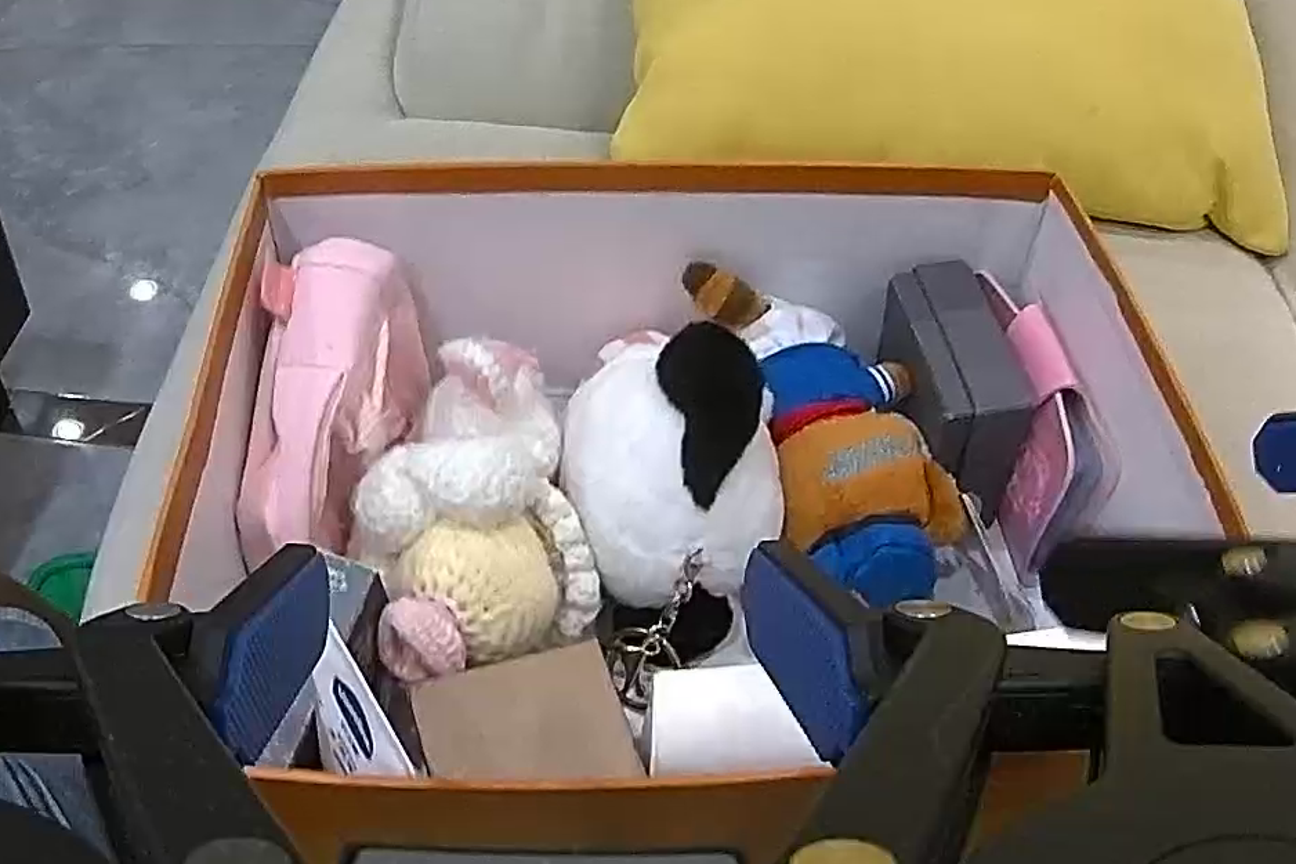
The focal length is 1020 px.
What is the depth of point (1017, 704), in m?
0.084
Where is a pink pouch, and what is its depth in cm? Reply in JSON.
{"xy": [341, 365], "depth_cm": 31.1}
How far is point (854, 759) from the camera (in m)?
0.071
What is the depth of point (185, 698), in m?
0.080
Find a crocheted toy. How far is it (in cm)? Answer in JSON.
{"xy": [480, 553], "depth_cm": 29.0}
